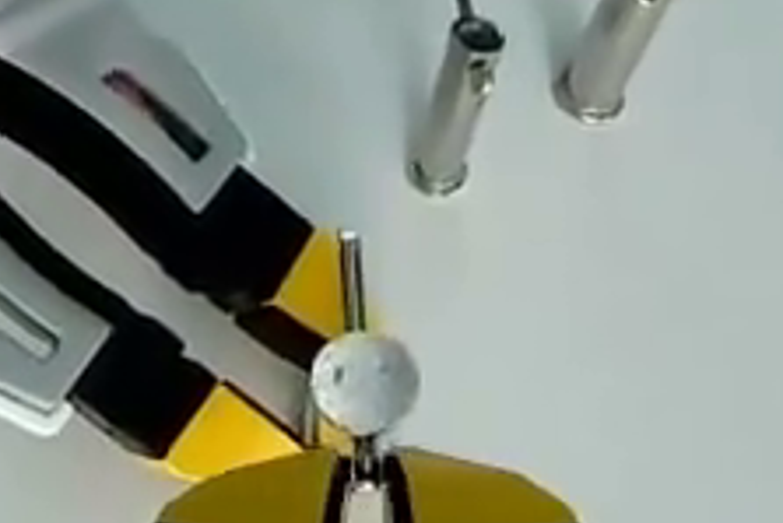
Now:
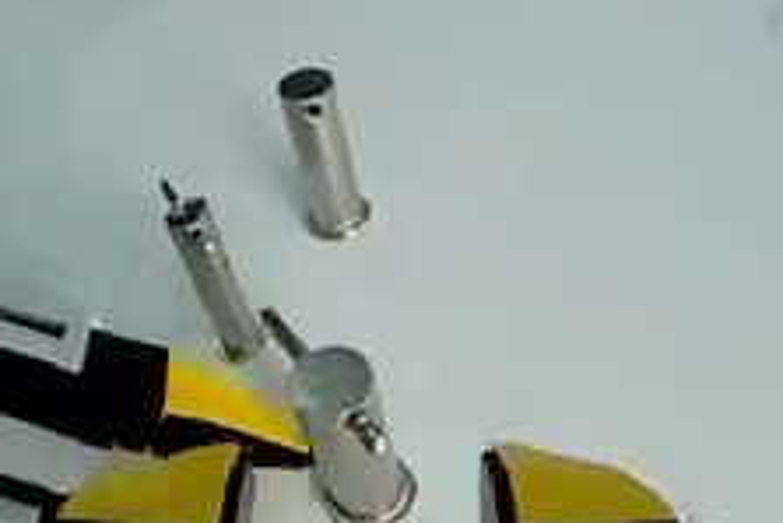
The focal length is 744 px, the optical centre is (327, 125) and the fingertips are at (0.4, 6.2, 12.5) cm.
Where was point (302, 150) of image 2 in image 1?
[604, 18]
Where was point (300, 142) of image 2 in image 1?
[607, 9]
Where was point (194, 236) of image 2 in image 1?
[473, 65]
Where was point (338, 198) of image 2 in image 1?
[608, 81]
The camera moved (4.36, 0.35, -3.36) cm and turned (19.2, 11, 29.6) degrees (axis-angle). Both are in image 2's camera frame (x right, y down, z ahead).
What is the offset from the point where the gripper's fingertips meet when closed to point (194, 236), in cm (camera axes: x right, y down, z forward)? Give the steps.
In image 1: (473, 65)
Lens distortion: small
With the camera's turn undone = (473, 65) rotated by (-19.2, -11, -29.6) degrees = (350, 278)
Shift in x = 350 - 194 = 156 px
Pixels from centre = 350 - 327 = 23 px
Depth = (focal length * move right - pixels from centre * move ahead) / shift = (744 * 4.36 - 23 * (-3.36)) / 156 = (3243.84 - (-77.28)) / 156 = 3321.12 / 156 = 21.3 cm
Right of the camera ~ -3.9 cm
Down from the camera ~ 3.3 cm
From the fingertips = (right, down, depth) - fingertips = (-3.9, 3.3, 21.3) - (0.4, 6.2, 12.5) = (-4.3, -2.9, 8.8) cm
Between the fingers? no
